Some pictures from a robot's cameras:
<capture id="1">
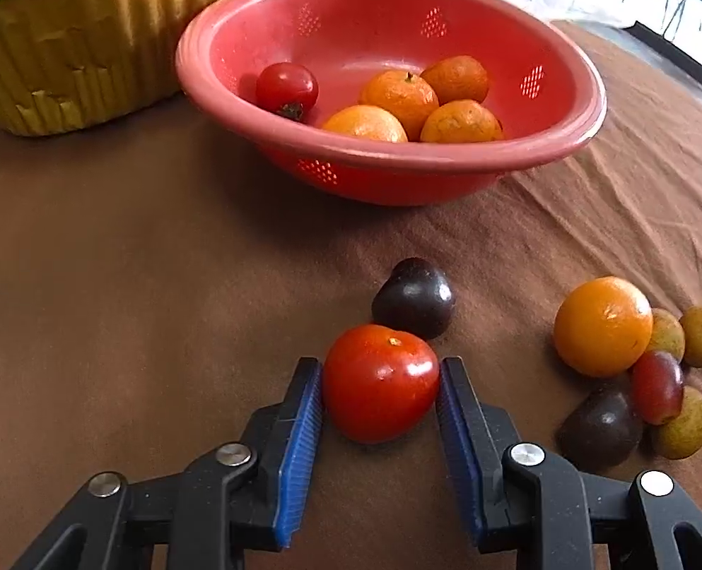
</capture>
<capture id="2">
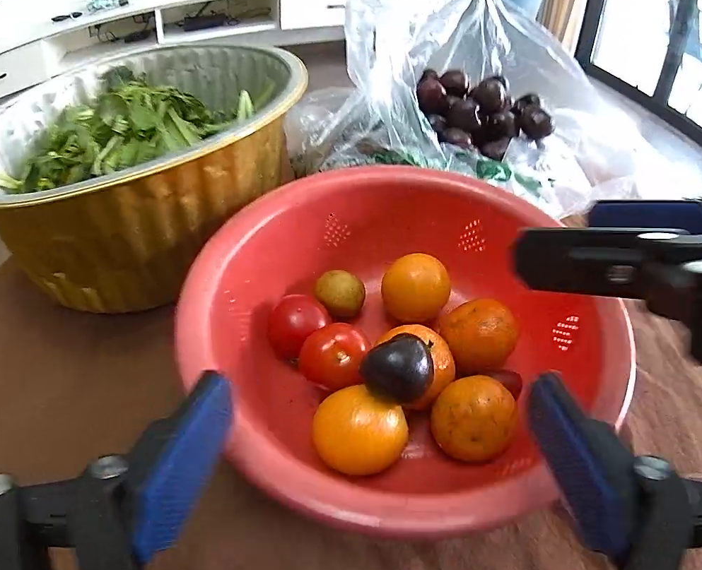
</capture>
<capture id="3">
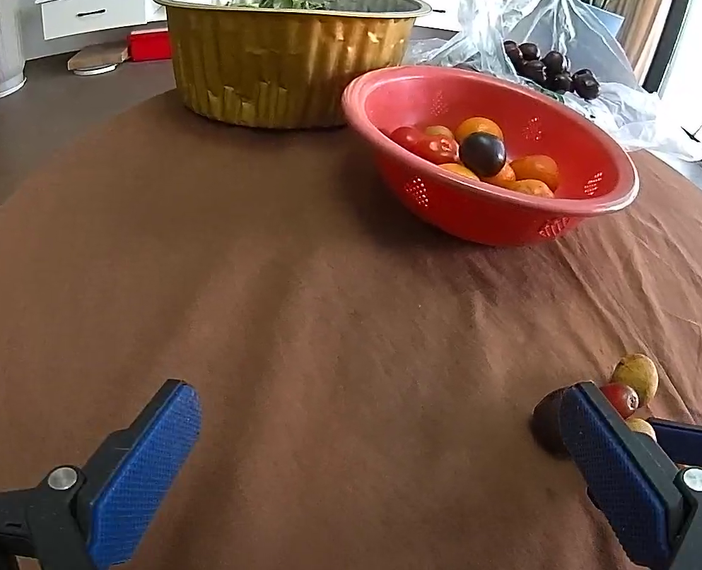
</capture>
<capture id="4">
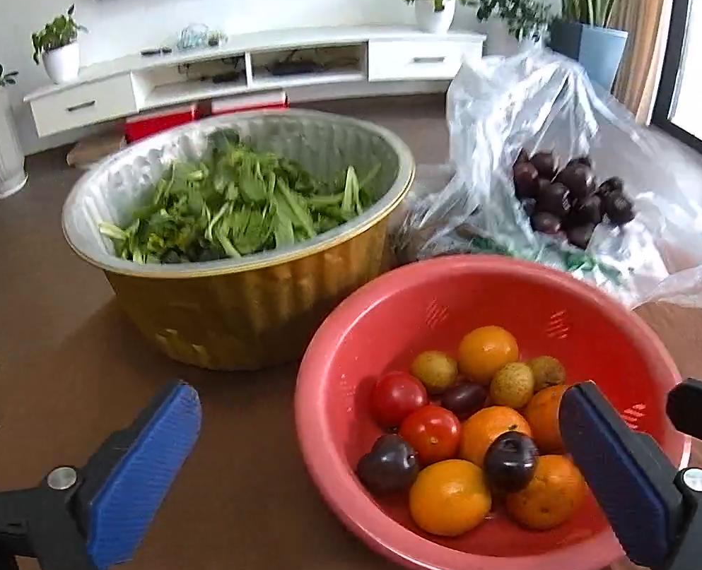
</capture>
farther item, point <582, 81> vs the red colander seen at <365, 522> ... Point <582, 81>
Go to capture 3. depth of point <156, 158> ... 0.280 meters
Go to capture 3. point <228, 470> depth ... 0.144 meters
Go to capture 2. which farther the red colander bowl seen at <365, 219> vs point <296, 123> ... Point <296, 123>
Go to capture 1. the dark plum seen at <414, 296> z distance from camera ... 0.139 meters
